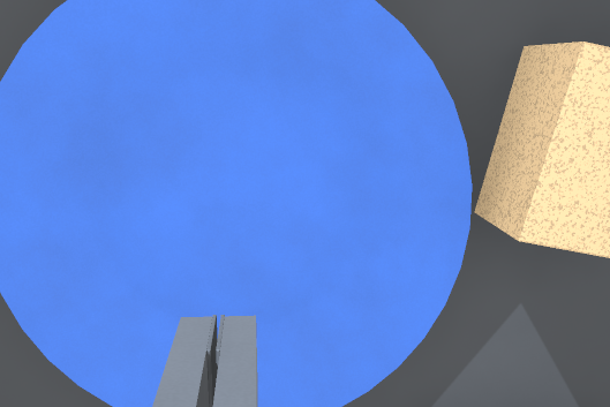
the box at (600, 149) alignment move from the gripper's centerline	right by 14 centimetres; up by 4 centimetres
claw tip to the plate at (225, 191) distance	13 centimetres
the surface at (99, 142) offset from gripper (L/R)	left by 6 centimetres
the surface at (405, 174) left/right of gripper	right
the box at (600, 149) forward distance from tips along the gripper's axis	8 centimetres
